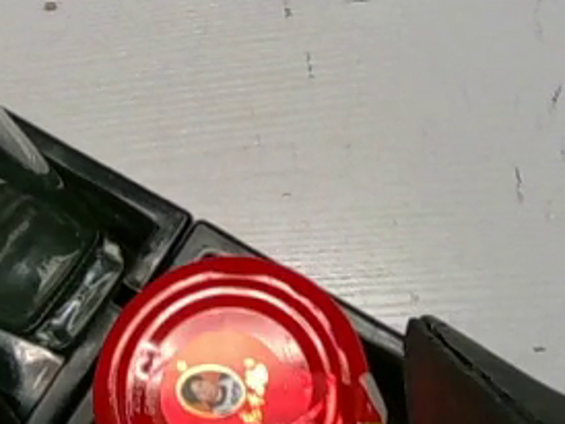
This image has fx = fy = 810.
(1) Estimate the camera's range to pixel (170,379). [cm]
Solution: 18.6cm
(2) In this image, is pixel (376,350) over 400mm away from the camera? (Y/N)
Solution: N
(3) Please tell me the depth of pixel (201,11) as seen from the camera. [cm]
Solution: 37.9cm
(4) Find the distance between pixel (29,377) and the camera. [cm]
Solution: 31.8cm
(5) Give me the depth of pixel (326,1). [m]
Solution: 0.378m
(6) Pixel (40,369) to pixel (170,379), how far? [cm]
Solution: 15.3cm
